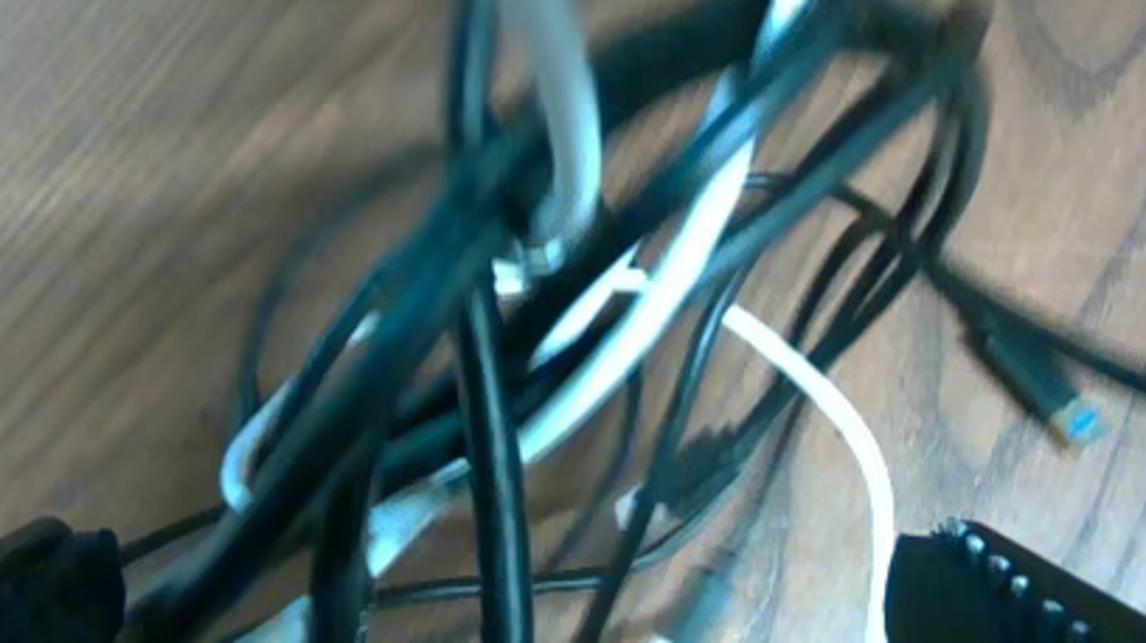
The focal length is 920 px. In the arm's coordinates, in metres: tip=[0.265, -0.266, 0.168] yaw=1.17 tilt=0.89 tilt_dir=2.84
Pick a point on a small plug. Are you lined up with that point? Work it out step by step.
Small plug: at (1012, 358)
Where the gripper would land, going straight down: (577, 628)
Offset right in the image: about 0.130 m
Offset up in the image: about 0.075 m
Image right, in the arm's axes = (cos(yaw), sin(yaw)) = (cos(1.17), sin(1.17)) = (0.390, 0.921)
Image up, in the arm's axes = (-sin(yaw), cos(yaw)) = (-0.921, 0.390)
Move = offset right * image right + offset up * image up = 0.130 * (0.390, 0.921) + 0.075 * (-0.921, 0.390) = (-0.018, 0.149) m
Goal = tip + move = (0.265, -0.266) + (-0.018, 0.149) = (0.247, -0.117) m
Distance to move = sqrt((-0.018)^2 + 0.149^2) = 0.150 m
Lined up (within 0.02 m)? 0.150 >= 0.02, so no
